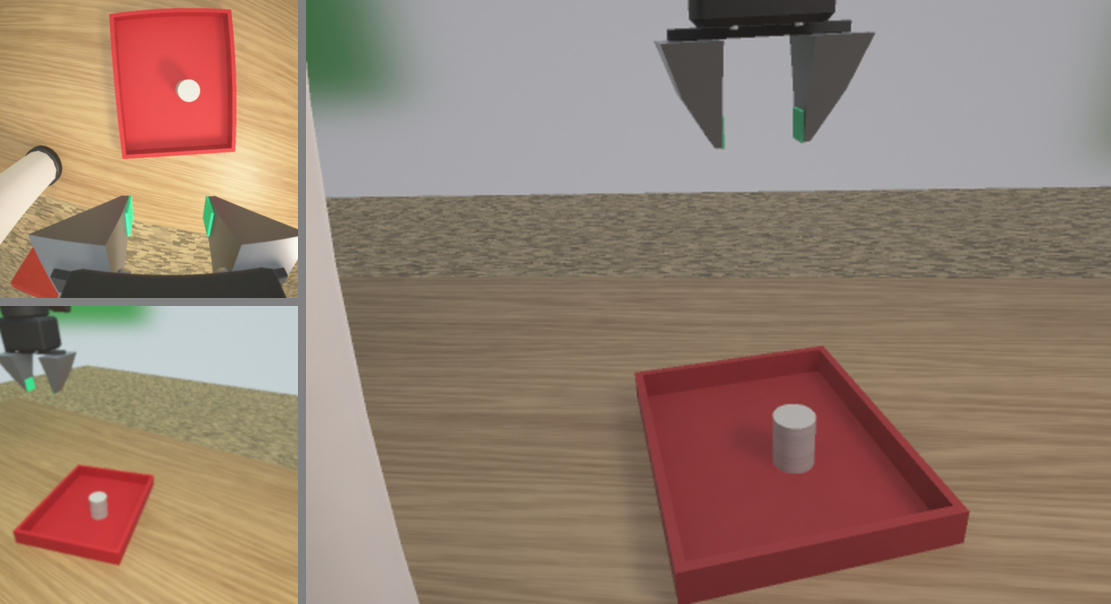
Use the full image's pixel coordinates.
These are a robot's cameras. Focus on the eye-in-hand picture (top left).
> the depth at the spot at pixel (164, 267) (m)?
1.530m
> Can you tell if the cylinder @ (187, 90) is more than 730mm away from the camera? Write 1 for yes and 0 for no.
0
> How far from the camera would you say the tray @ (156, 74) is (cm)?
37.0cm
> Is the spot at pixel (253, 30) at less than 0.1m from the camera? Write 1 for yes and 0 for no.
0
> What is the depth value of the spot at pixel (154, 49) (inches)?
14.0in
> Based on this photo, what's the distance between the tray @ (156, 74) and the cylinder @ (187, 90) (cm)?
7.3cm
